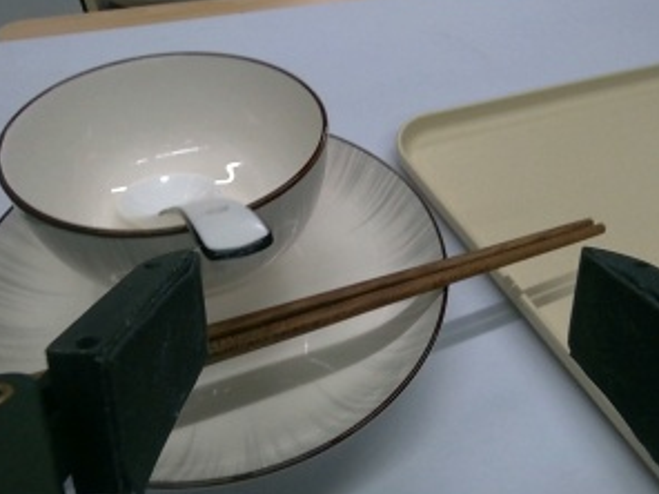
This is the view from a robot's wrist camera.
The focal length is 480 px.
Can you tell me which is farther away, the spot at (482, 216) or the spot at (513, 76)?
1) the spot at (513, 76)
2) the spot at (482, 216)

1

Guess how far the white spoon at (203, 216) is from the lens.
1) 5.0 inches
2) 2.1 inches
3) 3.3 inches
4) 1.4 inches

1

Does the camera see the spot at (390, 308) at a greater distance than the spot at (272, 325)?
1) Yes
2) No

1

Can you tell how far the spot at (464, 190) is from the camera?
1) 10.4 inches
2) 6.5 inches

1

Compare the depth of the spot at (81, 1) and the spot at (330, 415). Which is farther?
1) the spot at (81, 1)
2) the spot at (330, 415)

1

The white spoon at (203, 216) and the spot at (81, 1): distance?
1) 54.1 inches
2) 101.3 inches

1

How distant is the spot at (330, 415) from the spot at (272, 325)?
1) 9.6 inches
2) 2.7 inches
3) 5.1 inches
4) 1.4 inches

4

